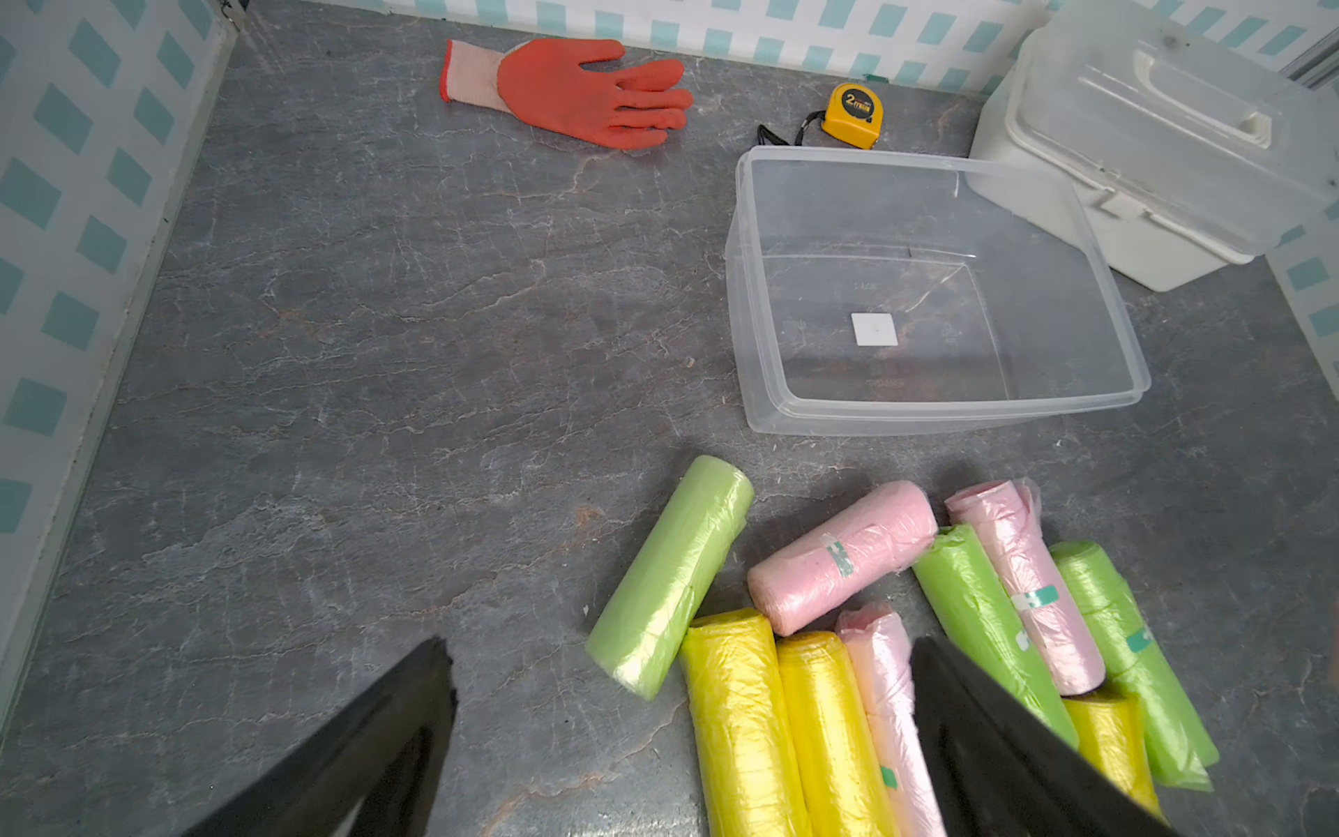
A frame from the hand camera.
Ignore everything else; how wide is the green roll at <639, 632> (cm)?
4.8 cm.
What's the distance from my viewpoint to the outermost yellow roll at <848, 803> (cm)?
26.9 cm.
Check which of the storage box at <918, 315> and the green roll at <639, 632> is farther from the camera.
The storage box.
